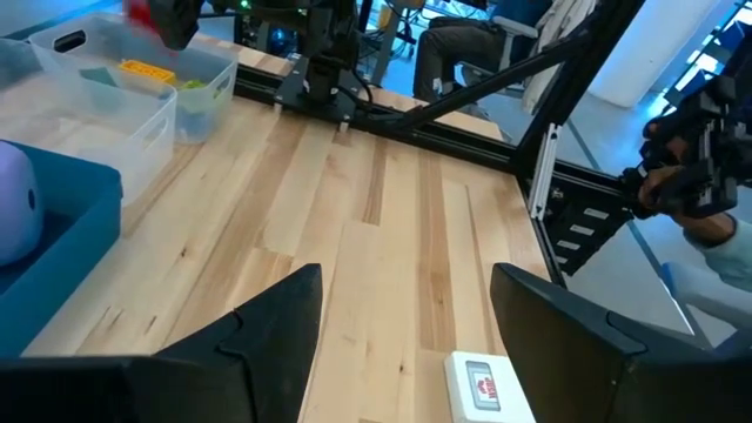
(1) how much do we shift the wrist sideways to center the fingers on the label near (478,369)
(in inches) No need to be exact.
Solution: It comes to 3 inches right.
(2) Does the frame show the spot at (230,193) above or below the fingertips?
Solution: The spot at (230,193) appears above the fingertips in the frame.
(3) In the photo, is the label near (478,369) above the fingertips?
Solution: No.
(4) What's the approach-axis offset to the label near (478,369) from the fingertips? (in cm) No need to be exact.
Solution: 18 centimetres ahead.
